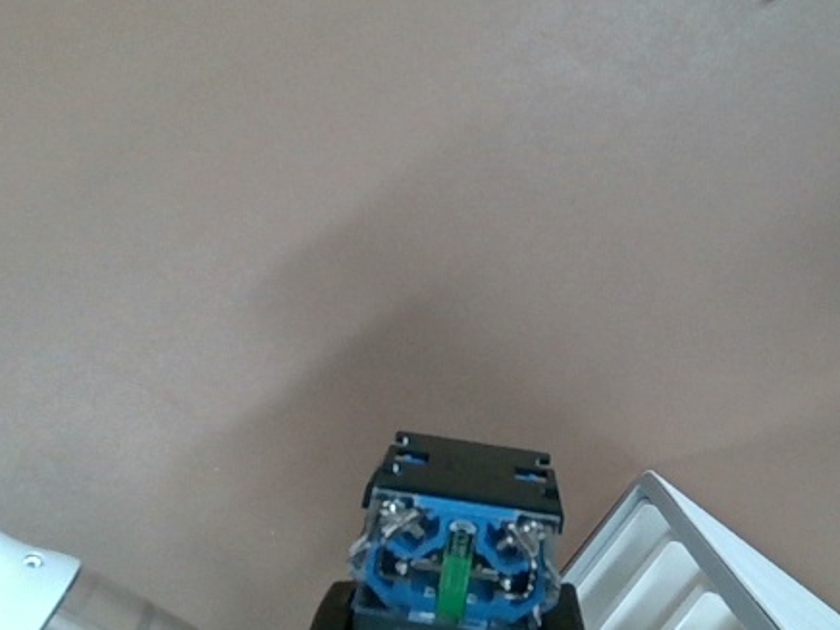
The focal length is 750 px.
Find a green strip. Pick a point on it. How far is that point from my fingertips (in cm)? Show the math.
Where the fingertips would meet: pixel (452, 621), depth ≈ 16.4 cm
Green strip: pixel (455, 567), depth ≈ 13.4 cm
Forward = object depth − fingertip depth = 13.4 − 16.4 = -3.0 cm
Right of the fingertips ≈ 0.3 cm
Down from the fingertips ≈ -2.1 cm
Distance = √(forward² + right² + down²) = √((-3.0)² + 0.3² + (-2.1)²) = 3.7 cm
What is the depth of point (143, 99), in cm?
46.4
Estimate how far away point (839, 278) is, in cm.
48.7
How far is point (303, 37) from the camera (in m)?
0.461
